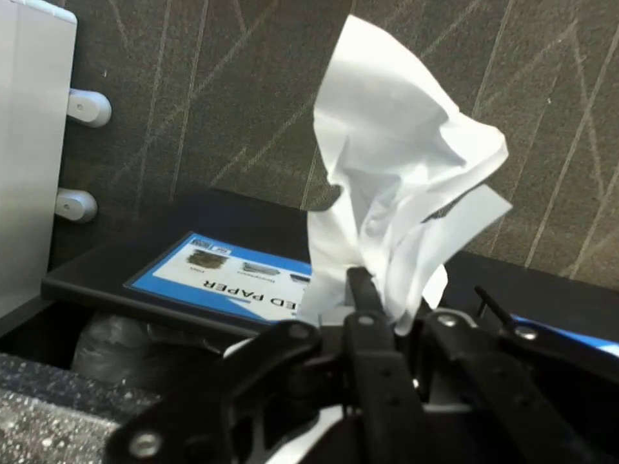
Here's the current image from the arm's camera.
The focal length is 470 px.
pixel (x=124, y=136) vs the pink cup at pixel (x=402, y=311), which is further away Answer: No pink cup in view.
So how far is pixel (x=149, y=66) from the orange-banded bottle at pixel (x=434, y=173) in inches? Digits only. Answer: Not in this picture.
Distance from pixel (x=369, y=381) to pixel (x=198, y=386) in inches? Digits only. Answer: 1.4
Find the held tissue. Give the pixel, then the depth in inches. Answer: (x=388, y=129), 6.0 in
